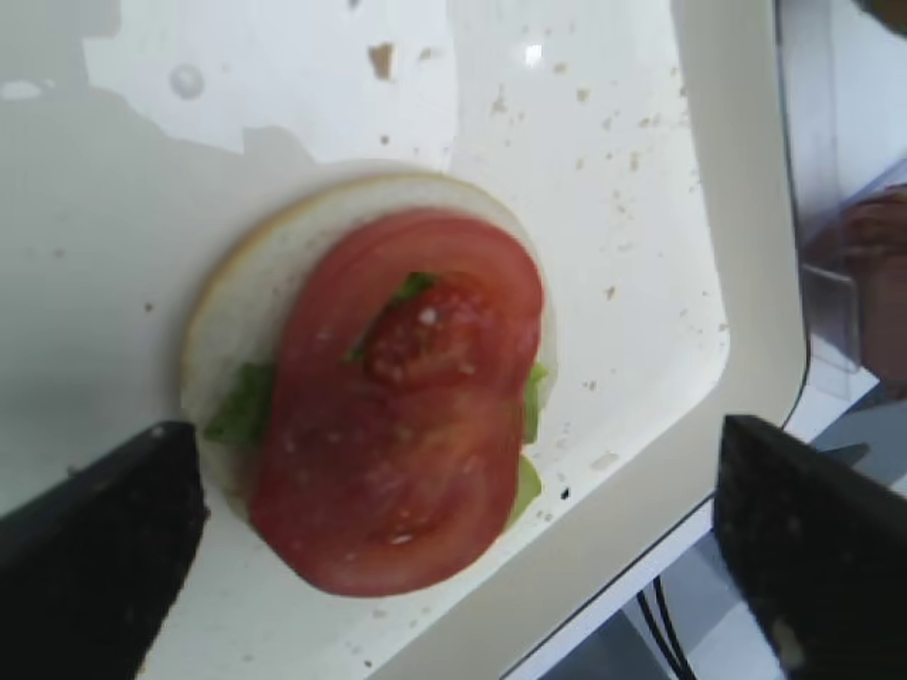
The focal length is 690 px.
Input: In tool terms, how much left/right and up/down until the tool tip points at the tomato slice located at (386, 488), in centimeters? Answer in a sentence.
Output: Move the gripper 1.6 cm to the left and 2.1 cm down.
Input: Estimate how much forward motion is left before the fingertips draw level with the tomato slice located at (386, 488). Measure in centimeters. Tell me briefly.
Output: Around 2.3 cm forward.
